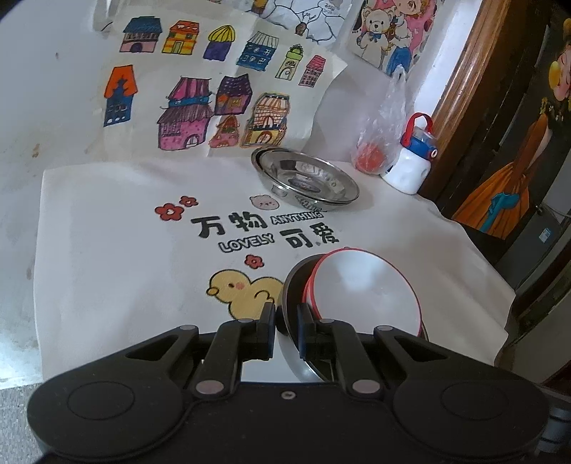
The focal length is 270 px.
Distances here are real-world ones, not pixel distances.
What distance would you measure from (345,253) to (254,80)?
31.6 centimetres

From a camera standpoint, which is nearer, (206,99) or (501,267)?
(206,99)

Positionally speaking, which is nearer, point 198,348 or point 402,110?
point 198,348

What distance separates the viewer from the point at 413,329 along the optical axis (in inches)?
6.50

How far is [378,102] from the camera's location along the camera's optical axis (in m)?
0.528

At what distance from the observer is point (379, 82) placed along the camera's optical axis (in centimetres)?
49.2

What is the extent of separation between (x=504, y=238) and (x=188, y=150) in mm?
1538

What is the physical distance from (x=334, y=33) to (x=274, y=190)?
307mm

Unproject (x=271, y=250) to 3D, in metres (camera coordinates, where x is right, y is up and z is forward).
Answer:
(-0.018, -0.004, 0.284)

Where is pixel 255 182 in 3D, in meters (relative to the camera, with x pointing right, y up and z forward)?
(-0.048, 0.092, 0.381)

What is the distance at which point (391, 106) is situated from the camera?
1.562 ft

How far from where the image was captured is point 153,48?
227 millimetres

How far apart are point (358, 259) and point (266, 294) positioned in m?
0.090

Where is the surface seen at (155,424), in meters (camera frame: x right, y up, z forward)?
(-0.028, -0.038, 0.043)

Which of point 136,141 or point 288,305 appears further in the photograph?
point 136,141

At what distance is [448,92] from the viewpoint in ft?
1.735

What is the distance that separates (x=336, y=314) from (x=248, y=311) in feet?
0.260

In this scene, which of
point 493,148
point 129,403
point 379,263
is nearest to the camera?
point 129,403

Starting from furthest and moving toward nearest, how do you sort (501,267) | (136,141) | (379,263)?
(501,267)
(136,141)
(379,263)

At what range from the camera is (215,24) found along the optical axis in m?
0.247

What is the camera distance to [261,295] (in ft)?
0.768

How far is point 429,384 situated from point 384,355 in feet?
0.086

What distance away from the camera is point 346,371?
66mm
